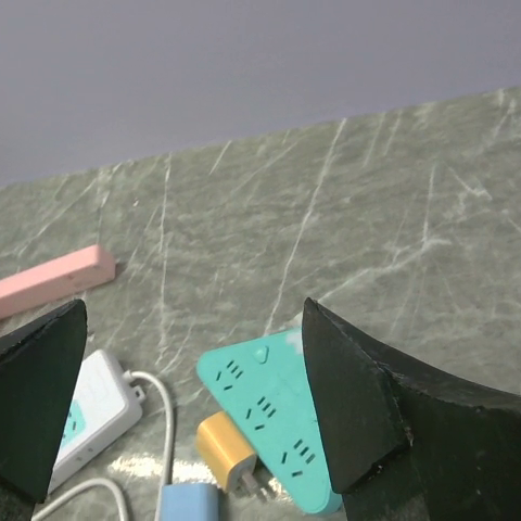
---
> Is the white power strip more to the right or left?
left
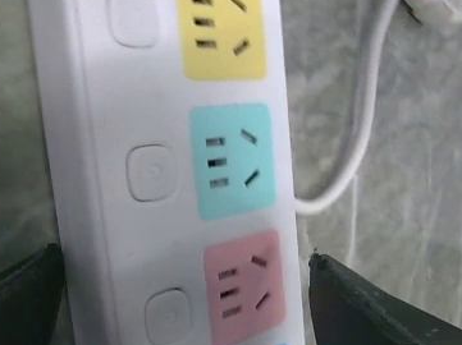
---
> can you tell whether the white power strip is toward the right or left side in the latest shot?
left
